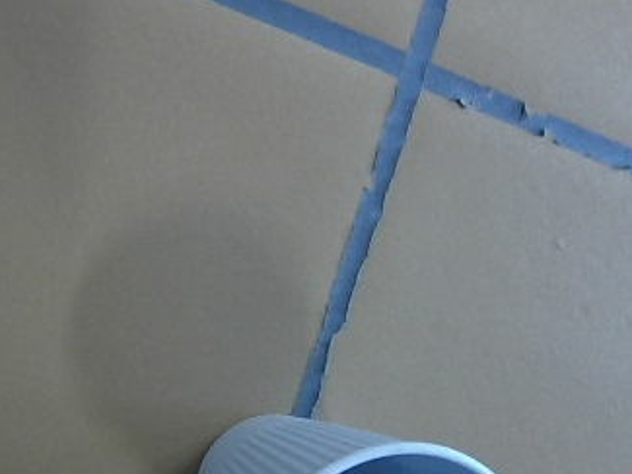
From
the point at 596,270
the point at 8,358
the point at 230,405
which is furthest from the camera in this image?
the point at 596,270

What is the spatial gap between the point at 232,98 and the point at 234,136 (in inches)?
0.53

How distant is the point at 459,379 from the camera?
1.157ft

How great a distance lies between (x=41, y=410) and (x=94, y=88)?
0.111 meters

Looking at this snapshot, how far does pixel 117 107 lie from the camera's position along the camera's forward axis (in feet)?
0.999

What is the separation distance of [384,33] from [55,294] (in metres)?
0.151

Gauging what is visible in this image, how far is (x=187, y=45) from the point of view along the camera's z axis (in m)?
0.313

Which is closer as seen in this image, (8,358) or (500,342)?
(8,358)

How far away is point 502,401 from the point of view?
35.9 cm

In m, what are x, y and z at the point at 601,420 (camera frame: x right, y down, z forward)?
(0.114, 0.074, 0.375)

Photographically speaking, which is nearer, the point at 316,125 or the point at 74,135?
the point at 74,135

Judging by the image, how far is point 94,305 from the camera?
30.3 cm

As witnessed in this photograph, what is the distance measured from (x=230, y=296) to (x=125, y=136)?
6.7cm

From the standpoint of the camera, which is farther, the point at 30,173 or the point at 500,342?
the point at 500,342

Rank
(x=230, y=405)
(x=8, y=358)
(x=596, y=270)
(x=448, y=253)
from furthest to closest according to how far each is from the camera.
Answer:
(x=596, y=270) > (x=448, y=253) > (x=230, y=405) > (x=8, y=358)

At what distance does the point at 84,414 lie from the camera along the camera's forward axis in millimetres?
302

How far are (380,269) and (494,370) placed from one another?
63mm

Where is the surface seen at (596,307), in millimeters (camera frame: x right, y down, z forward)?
(110, 29, 373)

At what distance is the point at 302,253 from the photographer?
0.329 metres

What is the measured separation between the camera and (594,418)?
37.4 cm

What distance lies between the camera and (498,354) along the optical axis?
35.8 cm

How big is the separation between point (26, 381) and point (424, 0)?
0.198m

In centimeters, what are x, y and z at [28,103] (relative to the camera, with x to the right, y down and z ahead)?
(-9.5, -4.4, 29.4)
